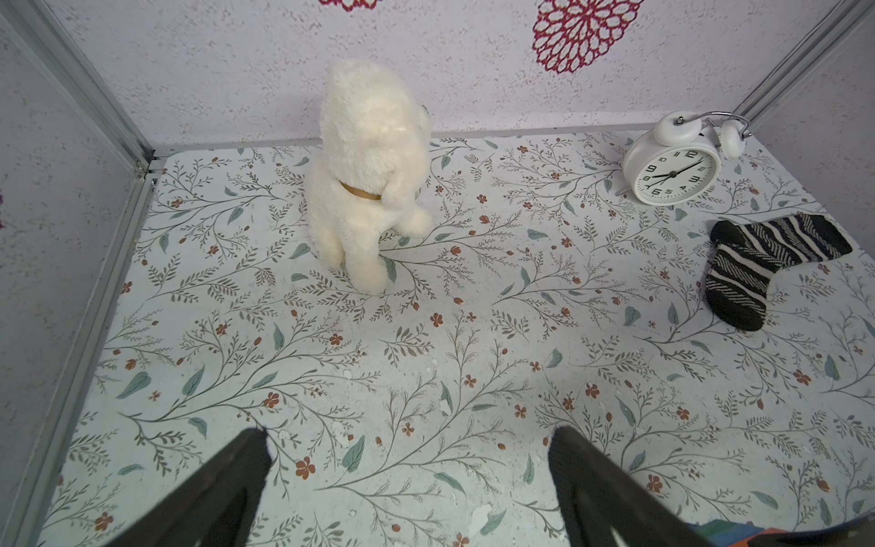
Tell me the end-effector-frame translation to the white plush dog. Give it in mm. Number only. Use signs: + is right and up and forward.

(-43, +38, +224)

